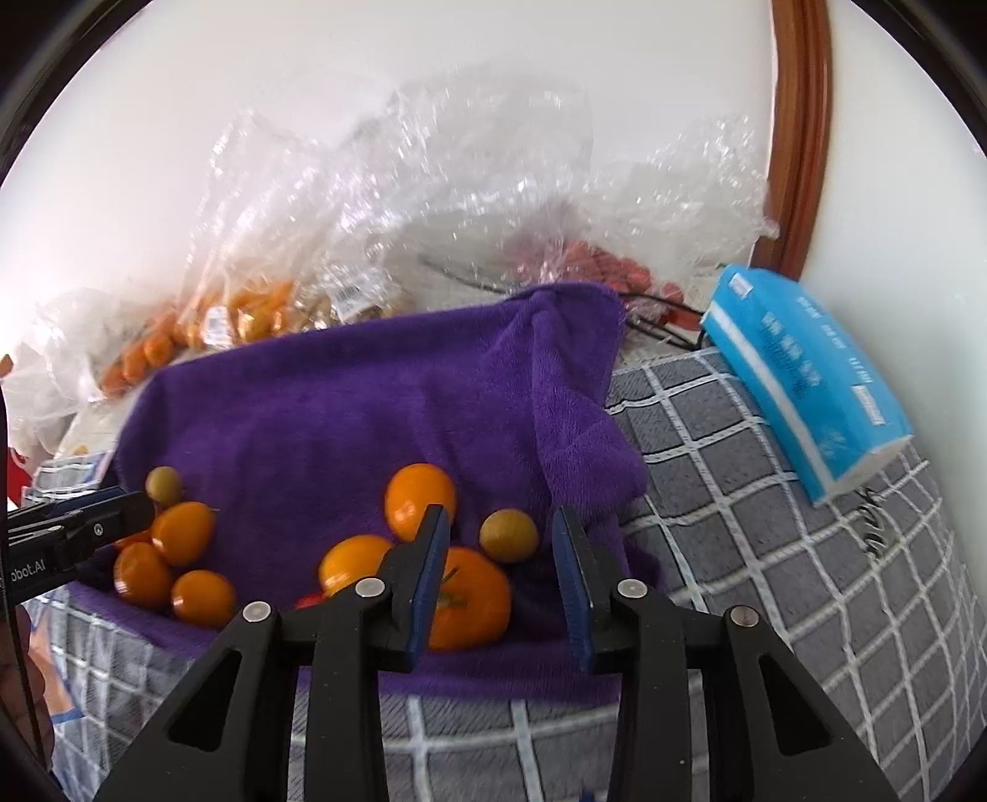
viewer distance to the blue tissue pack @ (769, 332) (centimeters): 18
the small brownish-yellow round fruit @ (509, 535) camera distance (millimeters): 148
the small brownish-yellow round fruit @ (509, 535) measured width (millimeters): 25
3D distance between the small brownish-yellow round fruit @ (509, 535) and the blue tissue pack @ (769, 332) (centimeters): 19
